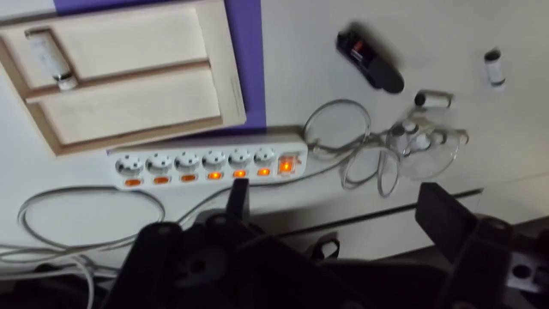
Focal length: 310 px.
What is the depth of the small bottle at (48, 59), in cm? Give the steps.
Actual span ≈ 2.9 cm
Edge pixels: (41, 64), (62, 52)
Span in the image = √((62 - 41)² + (64 - 52)²) = 24 px
Distance = focal length × actual span / span in the image = 310 × 2.9 / 24 = 37.5 cm
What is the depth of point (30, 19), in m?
0.382
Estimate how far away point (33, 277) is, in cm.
57.5
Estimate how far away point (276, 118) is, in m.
0.536
